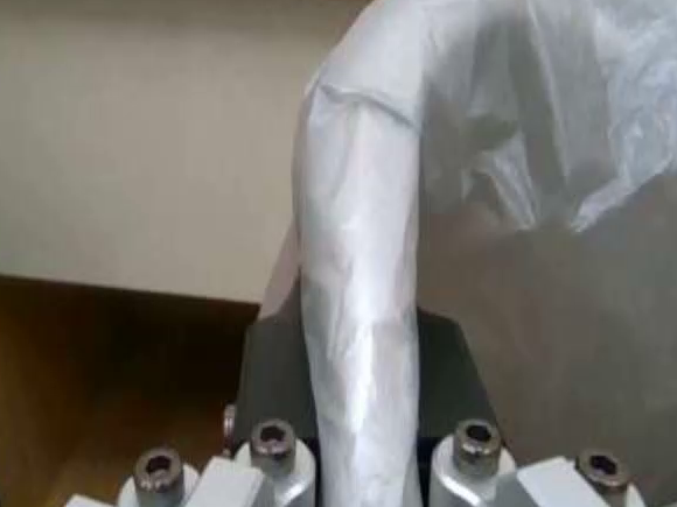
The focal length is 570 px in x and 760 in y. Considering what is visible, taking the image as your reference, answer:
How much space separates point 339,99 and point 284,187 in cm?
25.0

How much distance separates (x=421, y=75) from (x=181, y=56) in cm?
24.4

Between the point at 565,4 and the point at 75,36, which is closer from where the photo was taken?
the point at 565,4

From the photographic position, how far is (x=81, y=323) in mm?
554

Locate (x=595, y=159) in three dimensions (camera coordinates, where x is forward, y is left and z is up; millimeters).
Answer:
(124, -53, 15)

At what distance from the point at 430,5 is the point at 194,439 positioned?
1.760ft

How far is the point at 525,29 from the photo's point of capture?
0.108 meters

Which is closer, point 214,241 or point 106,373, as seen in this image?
point 214,241

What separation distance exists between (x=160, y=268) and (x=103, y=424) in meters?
0.284

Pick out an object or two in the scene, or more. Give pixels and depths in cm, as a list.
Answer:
- garbage bag [549, 108]: 11.6 cm

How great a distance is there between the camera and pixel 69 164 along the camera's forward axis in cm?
33.6

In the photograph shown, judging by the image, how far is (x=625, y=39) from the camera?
0.385 ft

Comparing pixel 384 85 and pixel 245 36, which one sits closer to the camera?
pixel 384 85

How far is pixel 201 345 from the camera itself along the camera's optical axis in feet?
2.271

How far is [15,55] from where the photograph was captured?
1.019ft

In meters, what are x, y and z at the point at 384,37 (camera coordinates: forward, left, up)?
(0.096, -0.007, 0.026)

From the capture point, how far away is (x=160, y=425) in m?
0.587

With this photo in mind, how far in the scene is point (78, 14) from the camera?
0.301 meters
